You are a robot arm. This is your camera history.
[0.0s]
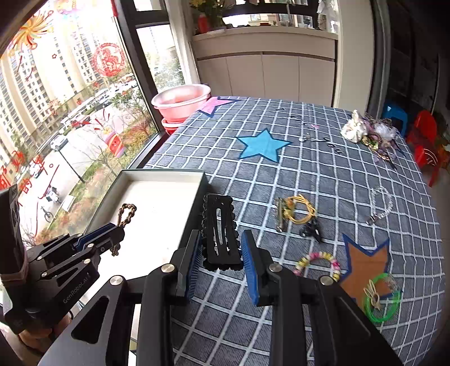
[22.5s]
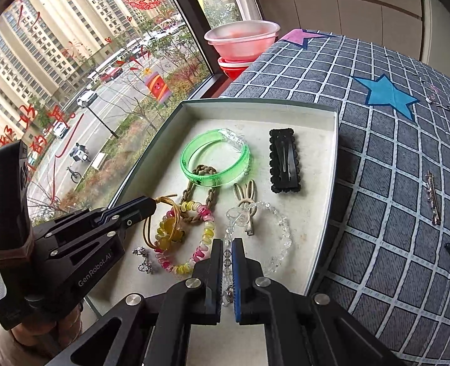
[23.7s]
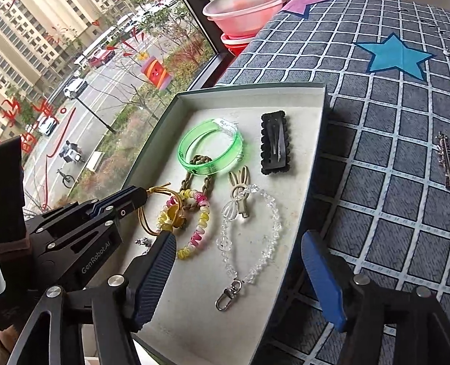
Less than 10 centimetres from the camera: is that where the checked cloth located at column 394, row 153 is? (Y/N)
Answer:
N.
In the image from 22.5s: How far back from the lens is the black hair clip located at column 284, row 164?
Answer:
18.2 centimetres.
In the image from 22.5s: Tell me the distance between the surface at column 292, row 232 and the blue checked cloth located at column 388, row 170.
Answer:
12.7 centimetres.
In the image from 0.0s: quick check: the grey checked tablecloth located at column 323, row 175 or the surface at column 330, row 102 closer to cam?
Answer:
The grey checked tablecloth located at column 323, row 175.
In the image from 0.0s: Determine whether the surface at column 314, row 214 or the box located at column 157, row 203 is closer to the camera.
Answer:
The surface at column 314, row 214.
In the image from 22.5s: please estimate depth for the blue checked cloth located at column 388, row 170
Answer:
14.8 centimetres.
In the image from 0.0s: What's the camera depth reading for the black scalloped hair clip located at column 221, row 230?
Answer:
13.1 centimetres.
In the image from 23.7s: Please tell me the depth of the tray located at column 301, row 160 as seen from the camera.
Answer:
21.2 centimetres.
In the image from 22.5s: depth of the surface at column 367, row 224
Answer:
13.4 centimetres.
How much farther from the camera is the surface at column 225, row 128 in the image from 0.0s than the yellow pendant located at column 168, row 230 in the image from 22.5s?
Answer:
26.1 centimetres.
